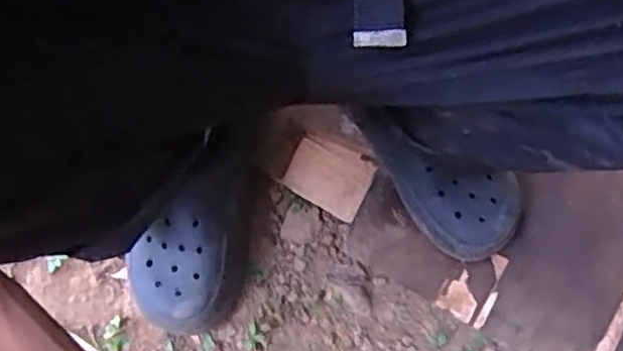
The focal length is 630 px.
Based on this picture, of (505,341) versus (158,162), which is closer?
(158,162)

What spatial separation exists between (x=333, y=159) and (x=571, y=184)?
256mm

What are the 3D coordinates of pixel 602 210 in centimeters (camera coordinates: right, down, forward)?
(29.7, 3.5, 63.8)

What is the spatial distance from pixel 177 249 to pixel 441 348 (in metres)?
0.28

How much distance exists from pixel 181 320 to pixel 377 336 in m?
0.20

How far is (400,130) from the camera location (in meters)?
0.57

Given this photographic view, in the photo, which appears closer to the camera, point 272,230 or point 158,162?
point 158,162

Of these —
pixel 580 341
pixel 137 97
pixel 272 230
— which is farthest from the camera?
pixel 272 230

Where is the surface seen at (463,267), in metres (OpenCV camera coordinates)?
(0.160, 0.097, 0.663)

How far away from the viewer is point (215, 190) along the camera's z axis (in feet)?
2.02

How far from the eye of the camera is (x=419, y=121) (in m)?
0.55

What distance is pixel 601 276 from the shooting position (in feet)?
2.06

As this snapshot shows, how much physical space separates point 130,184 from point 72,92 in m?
0.09

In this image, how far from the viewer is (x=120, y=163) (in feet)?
1.77

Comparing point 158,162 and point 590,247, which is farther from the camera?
point 590,247

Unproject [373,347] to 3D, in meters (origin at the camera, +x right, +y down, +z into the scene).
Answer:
(0.063, 0.174, 0.637)

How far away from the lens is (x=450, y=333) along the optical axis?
641mm

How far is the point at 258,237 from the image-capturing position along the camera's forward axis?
68.9 cm

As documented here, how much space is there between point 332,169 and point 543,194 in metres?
0.23

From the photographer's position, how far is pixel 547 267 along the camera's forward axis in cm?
64.4

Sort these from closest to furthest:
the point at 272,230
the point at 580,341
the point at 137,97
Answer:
the point at 137,97, the point at 580,341, the point at 272,230

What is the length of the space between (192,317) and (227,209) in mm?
108

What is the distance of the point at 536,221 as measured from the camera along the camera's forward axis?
65.9 centimetres
